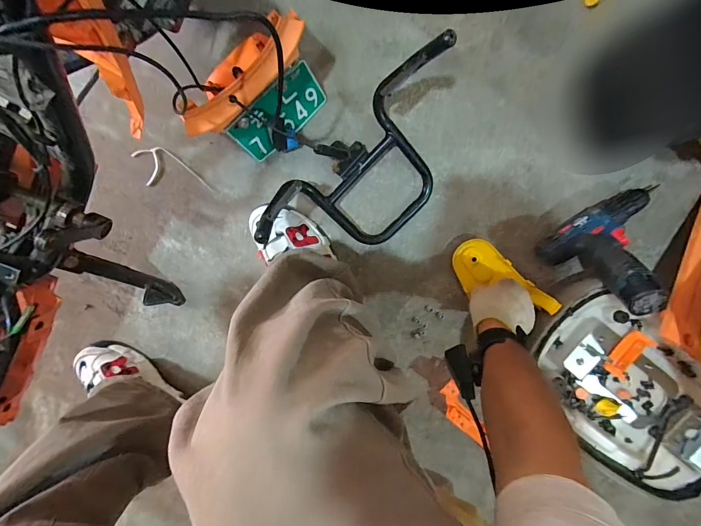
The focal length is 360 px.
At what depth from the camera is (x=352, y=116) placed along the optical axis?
2.019 ft

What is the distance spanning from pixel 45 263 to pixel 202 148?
0.970ft

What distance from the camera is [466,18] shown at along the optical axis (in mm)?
601

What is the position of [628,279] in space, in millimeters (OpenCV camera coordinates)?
(369, 21, 474)

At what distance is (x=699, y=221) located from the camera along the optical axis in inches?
22.95

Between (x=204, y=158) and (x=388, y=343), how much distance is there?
1.535 feet

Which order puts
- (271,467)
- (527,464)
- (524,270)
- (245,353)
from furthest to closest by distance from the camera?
(524,270) → (527,464) → (245,353) → (271,467)

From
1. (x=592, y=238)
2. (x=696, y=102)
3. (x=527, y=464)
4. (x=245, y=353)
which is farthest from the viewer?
(x=592, y=238)

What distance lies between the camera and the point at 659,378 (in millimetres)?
586

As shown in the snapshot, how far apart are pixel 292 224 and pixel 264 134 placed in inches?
6.03

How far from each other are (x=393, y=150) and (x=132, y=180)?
46.4cm

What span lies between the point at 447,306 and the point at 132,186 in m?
0.602

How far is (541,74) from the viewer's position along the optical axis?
60.6 centimetres

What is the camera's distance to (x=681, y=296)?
1.732 feet

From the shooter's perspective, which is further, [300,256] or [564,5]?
[564,5]

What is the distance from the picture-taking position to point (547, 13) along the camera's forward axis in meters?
0.599

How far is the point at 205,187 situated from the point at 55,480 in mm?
452

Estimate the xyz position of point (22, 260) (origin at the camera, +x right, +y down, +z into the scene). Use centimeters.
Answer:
(-39.6, -0.3, 43.1)

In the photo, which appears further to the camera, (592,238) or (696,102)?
(592,238)

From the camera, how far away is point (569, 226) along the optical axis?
586 millimetres

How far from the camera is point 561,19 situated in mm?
602

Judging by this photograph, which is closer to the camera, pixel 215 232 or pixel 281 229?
pixel 281 229

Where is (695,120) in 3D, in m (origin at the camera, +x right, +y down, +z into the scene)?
(0.387, -0.159, 0.400)
